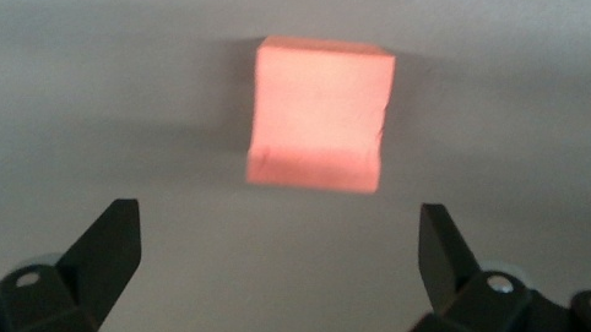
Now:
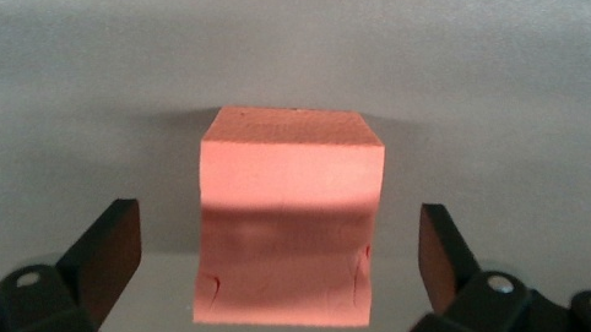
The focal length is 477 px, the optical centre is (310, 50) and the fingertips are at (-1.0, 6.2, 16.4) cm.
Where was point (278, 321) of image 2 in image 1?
[310, 184]
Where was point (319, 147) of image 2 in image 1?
[344, 57]
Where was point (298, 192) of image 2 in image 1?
[328, 89]
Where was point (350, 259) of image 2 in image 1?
[365, 140]
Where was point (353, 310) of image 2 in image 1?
[366, 178]
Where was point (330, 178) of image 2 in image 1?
[353, 79]
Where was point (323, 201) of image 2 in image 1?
[347, 96]
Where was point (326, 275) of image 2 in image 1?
[347, 151]
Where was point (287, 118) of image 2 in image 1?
[320, 43]
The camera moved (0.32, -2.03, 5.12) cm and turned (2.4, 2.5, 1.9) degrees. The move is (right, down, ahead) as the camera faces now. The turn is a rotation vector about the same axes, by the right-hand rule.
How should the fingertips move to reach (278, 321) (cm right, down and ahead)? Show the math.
Match in image 1: (310, 184)
Lens distortion: small
With the camera's turn undone = (310, 184) rotated by (-2.4, -2.5, -1.9) degrees = (294, 206)
Shift in y = 206 - 321 = -115 px
Pixels from centre = 206 - 50 = 156 px
Depth = (focal length × move down - pixels from centre × move ahead) / shift = (477 × (-2.03) - 156 × 5.12) / (-115) = (-968.31 - 798.72) / (-115) = -1767.03 / (-115) = 15.4 cm
Right of the camera ≈ -1.0 cm
Down from the camera ≈ 8.9 cm
Offset = (right, down, depth) - fingertips = (-1.0, 8.9, 15.4) - (-1.0, 6.2, 16.4) = (0.0, 2.7, -1.0) cm
Between the fingers? no
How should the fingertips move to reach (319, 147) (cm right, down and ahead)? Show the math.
Match in image 1: (344, 57)
Lens distortion: small
With the camera's turn undone = (344, 57) rotated by (-2.4, -2.5, -1.9) degrees = (324, 76)
Shift in y = 76 - 147 = -71 px
Pixels from centre = 76 - 50 = 26 px
Depth = (focal length × move down - pixels from centre × move ahead) / shift = (477 × (-2.03) - 26 × 5.12) / (-71) = (-968.31 - 133.12) / (-71) = -1101.43 / (-71) = 15.5 cm
Right of the camera = (x - centre x) × depth / focal length = (319 - 310) × 15.5 / 477 = 0.3 cm
Down from the camera = (y - centre y) × depth / focal length = (147 - 50) × 15.5 / 477 = 3.2 cm
Offset = (right, down, depth) - fingertips = (0.3, 3.2, 15.5) - (-1.0, 6.2, 16.4) = (1.3, -3.0, -0.9) cm
Between the fingers? no
